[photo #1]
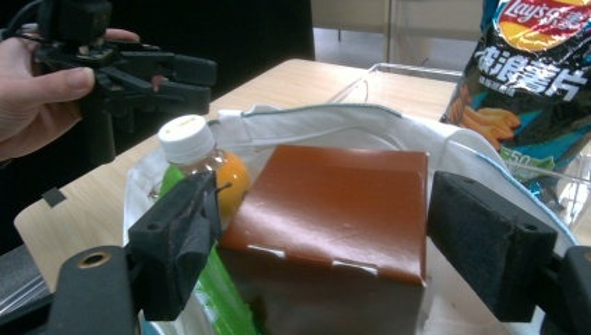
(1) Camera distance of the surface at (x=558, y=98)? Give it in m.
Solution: I'd say 0.240 m.
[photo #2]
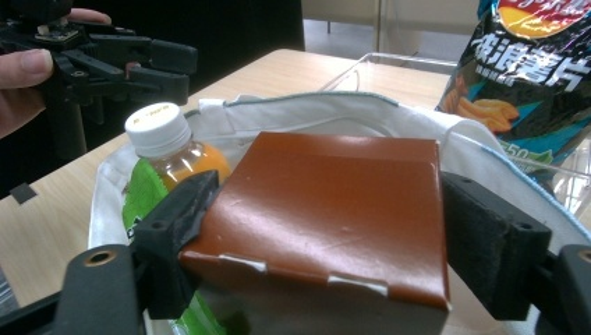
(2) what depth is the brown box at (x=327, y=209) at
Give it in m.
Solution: Close to 0.075 m.
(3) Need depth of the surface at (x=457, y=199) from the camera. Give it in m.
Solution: The surface at (x=457, y=199) sits about 0.083 m away.
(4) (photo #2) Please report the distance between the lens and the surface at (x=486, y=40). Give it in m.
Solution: That's 0.255 m.
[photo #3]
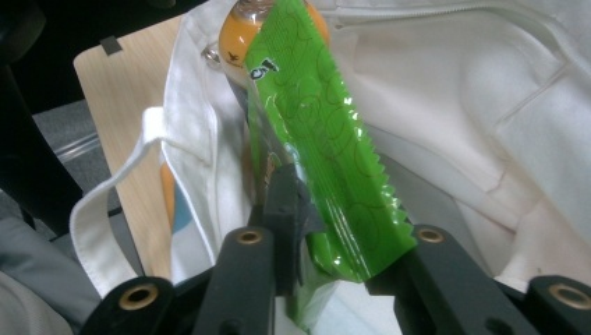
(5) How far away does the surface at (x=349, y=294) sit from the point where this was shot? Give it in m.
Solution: Roughly 0.194 m from the viewpoint.
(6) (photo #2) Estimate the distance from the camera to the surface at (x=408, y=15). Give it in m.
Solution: Roughly 1.503 m from the viewpoint.
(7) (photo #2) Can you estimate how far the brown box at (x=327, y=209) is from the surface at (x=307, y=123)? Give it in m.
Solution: My estimate is 0.151 m.
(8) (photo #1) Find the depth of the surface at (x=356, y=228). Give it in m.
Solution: Estimated at 0.081 m.
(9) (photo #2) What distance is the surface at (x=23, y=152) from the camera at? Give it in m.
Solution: Roughly 0.909 m from the viewpoint.
